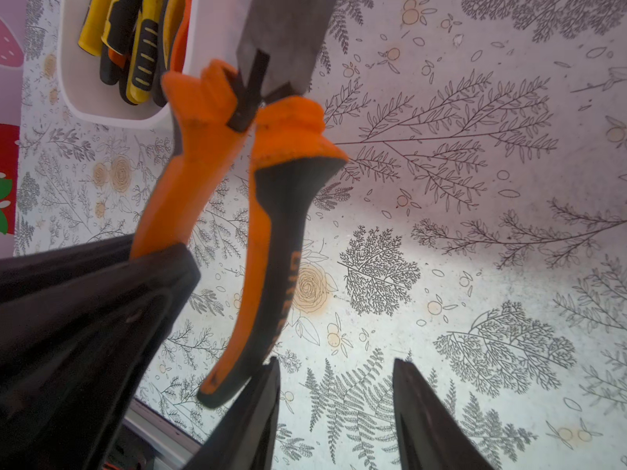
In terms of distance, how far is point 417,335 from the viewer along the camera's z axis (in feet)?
0.600

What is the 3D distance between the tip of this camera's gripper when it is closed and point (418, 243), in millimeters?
116

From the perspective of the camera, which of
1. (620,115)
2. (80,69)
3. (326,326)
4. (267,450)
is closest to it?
(267,450)

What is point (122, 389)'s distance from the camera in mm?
80

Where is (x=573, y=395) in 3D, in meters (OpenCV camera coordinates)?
(0.152, 0.087, 0.144)

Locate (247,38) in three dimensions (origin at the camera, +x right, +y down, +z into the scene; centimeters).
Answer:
(-1.6, -4.6, 6.7)

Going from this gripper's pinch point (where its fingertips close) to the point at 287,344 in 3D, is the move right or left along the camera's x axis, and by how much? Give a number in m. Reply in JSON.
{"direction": "left", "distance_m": 0.029}

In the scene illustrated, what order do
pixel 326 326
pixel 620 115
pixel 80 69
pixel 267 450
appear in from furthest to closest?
1. pixel 80 69
2. pixel 326 326
3. pixel 620 115
4. pixel 267 450

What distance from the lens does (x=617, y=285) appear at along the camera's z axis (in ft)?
0.439

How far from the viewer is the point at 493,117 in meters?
0.157

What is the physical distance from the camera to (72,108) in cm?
23.8

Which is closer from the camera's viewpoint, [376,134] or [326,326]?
[376,134]

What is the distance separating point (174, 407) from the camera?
298 mm

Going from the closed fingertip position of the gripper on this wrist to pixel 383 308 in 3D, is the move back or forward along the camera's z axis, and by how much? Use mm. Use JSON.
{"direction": "forward", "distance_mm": 97}

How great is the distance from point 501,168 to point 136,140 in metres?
0.352

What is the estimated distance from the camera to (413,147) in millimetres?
179

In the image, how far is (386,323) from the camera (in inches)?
7.59

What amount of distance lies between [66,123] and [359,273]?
1.397 feet

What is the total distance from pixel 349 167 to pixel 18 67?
1.909 feet

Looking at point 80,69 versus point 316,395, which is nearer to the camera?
point 316,395

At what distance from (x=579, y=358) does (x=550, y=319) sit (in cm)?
2.4

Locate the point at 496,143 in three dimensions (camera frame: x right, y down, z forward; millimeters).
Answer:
(115, -54, 157)

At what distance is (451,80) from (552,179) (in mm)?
84

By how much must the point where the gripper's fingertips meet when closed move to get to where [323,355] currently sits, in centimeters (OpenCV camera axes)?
(0.2, 4.2, 12.2)

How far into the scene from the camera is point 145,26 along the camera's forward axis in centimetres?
22.5

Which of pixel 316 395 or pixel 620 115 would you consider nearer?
pixel 620 115

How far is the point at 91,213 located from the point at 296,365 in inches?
12.34
